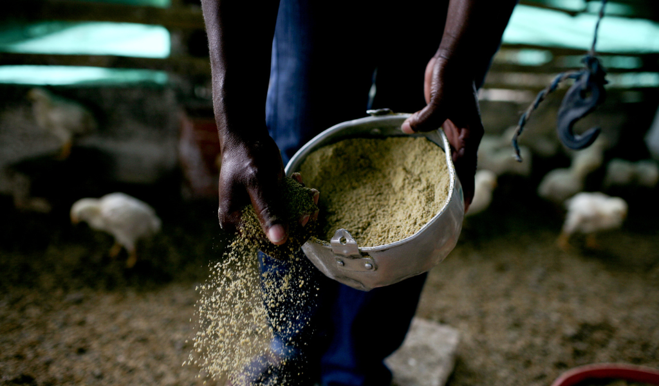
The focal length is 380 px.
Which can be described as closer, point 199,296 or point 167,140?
point 199,296

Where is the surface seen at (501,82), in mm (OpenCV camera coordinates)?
(1297, -835, 2879)

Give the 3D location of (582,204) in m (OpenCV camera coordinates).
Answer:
(1.44, 0.06, 2.17)

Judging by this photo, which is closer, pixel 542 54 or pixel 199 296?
pixel 199 296

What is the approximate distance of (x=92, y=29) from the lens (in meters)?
2.21

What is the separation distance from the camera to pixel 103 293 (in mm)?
1572

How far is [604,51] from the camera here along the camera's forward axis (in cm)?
306

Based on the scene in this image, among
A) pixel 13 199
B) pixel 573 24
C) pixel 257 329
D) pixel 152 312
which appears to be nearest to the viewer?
pixel 257 329

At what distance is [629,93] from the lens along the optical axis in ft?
10.7

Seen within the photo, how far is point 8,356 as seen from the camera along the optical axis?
3.92 feet

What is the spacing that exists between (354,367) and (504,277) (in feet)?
3.98

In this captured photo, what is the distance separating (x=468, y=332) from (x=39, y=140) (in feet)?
8.23

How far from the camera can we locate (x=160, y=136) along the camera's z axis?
2.40 meters

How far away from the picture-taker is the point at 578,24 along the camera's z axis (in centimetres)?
299

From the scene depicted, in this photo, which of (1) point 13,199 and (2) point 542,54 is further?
(2) point 542,54

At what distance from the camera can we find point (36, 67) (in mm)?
2135

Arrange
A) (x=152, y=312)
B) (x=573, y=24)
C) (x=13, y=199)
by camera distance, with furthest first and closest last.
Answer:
(x=573, y=24)
(x=13, y=199)
(x=152, y=312)

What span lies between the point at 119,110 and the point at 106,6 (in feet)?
1.87

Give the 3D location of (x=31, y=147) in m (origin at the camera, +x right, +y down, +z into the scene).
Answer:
(-1.73, -0.27, 2.22)

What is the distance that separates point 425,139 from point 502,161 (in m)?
2.14

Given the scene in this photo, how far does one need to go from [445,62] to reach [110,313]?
1465 millimetres

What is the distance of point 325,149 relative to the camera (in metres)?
0.81

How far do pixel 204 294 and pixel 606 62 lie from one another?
148 inches
